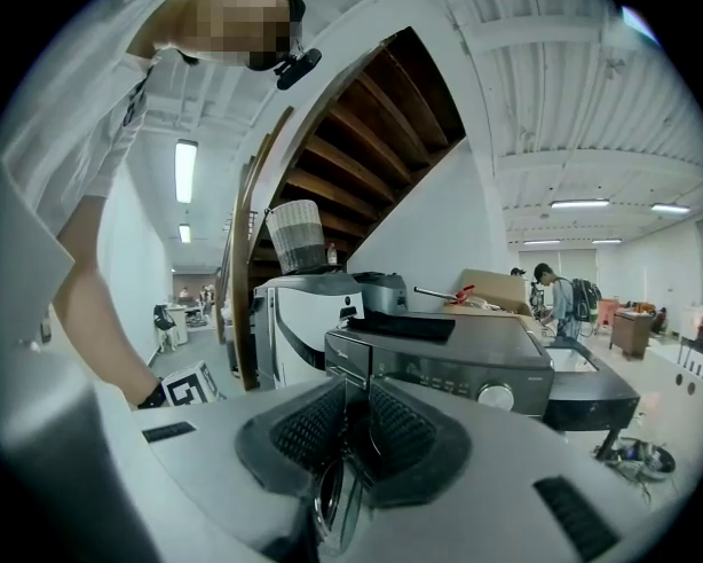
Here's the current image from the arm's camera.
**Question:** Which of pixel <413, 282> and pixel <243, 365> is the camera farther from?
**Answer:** pixel <413, 282>

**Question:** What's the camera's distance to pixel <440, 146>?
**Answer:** 1.41m

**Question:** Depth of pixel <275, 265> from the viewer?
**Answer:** 1.84m

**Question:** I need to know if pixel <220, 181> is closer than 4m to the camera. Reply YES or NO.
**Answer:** YES

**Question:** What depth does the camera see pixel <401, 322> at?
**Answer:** 0.61m

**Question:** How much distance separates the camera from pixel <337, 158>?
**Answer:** 1.18m

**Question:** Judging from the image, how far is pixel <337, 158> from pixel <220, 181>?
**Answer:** 1.92m

